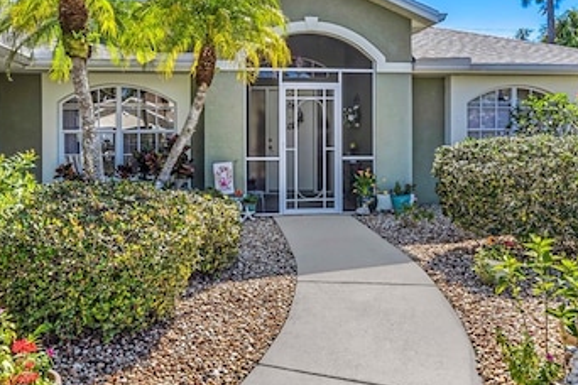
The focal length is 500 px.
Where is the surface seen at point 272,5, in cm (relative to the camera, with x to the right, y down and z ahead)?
(-31, -352, 910)

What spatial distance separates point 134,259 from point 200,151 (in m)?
7.85

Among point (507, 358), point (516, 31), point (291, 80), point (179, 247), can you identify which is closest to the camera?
point (507, 358)

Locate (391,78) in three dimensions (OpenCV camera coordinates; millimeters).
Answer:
(2564, -2918, 12624)

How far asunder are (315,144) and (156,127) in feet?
13.7

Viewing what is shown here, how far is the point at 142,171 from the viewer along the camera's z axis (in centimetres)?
1217

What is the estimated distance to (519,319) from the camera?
642 cm

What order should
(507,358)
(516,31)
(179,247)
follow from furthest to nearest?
1. (516,31)
2. (179,247)
3. (507,358)

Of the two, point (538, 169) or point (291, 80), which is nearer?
point (538, 169)

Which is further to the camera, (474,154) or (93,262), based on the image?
(474,154)

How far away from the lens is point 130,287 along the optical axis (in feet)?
17.6

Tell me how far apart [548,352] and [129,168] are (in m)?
9.67

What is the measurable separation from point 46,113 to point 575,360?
12071mm

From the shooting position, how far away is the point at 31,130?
1273 centimetres

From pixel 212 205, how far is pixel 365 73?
6.75 meters

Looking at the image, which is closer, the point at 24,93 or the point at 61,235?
the point at 61,235

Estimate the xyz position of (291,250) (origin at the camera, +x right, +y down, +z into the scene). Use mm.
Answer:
(22, 1022, 9417)

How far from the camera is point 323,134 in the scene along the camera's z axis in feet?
42.2

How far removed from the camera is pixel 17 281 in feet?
16.9

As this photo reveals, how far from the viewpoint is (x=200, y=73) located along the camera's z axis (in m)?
9.06

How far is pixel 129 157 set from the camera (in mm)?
12701

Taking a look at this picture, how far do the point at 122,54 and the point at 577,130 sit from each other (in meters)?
10.7

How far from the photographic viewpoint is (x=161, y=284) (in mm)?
5652
